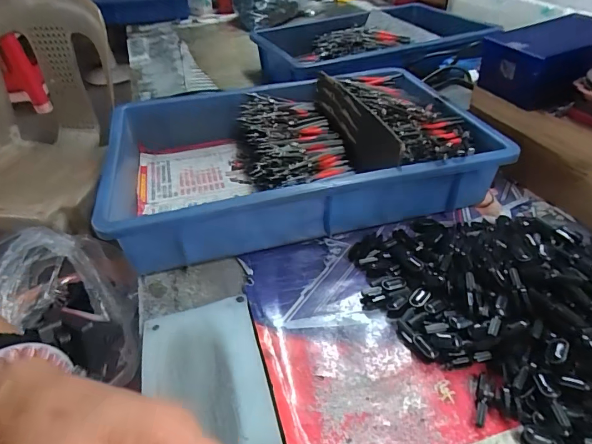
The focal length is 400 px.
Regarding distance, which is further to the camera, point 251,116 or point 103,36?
point 103,36

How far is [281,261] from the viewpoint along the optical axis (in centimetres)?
42.5

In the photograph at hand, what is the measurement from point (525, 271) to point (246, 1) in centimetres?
117.7

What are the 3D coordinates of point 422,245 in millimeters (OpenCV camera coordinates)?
(126, 24, 404)

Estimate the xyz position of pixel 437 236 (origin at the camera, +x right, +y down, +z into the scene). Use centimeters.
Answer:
(14.6, 1.5, 41.7)

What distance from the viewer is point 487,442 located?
27.9 centimetres

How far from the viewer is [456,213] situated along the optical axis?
1.562 ft

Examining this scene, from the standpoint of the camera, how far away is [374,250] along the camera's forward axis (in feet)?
1.367

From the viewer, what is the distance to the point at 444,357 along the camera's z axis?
31.9 centimetres

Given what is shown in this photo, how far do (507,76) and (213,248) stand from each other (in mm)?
380

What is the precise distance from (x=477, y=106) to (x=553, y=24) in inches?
4.72

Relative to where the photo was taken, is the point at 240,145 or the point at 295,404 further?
the point at 240,145

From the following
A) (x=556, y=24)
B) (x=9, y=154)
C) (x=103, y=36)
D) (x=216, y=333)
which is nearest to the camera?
(x=216, y=333)

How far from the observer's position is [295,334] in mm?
353

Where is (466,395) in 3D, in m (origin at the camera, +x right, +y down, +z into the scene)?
(0.128, 0.131, 0.304)

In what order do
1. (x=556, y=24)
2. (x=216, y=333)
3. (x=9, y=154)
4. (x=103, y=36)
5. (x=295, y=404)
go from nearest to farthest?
(x=295, y=404)
(x=216, y=333)
(x=556, y=24)
(x=103, y=36)
(x=9, y=154)

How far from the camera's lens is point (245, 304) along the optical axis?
37.3cm

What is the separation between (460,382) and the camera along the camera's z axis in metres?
0.313

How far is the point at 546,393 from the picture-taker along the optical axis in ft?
0.912

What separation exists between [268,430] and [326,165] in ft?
0.946

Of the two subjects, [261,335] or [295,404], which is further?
[261,335]

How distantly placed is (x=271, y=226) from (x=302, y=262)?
0.167 ft

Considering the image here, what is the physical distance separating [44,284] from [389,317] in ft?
1.503
